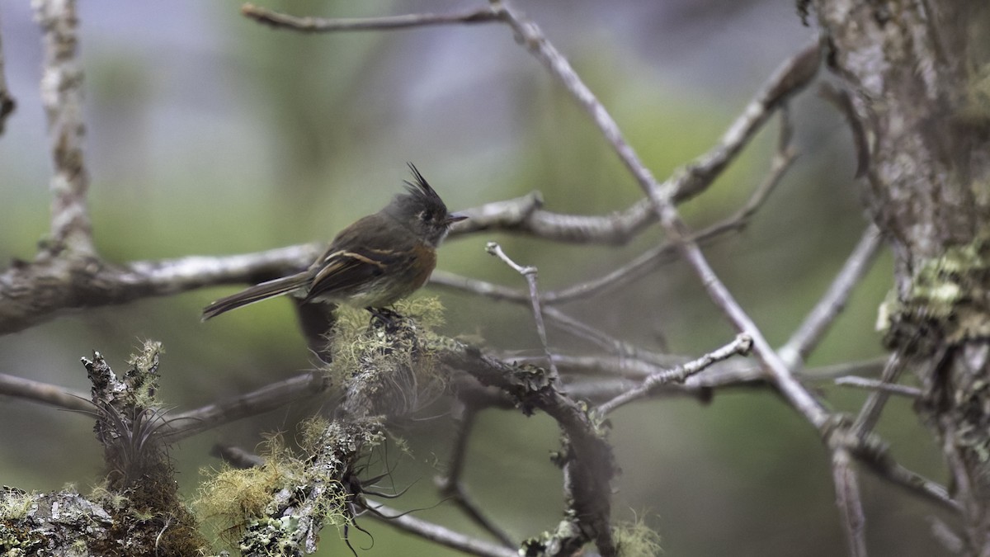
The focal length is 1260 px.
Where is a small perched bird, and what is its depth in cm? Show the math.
Location: (367, 257)
Edges: (203, 319), (464, 216)
Apparent size = √((464 - 203)² + (319 - 216)²) = 281 px
Actual size ≈ 12.0 cm
Depth = focal length × actual size / apparent size = 1260 × 12.0 / 281 = 53.8 cm
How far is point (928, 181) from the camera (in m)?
0.478
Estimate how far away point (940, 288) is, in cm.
46.3
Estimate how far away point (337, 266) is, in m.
0.533
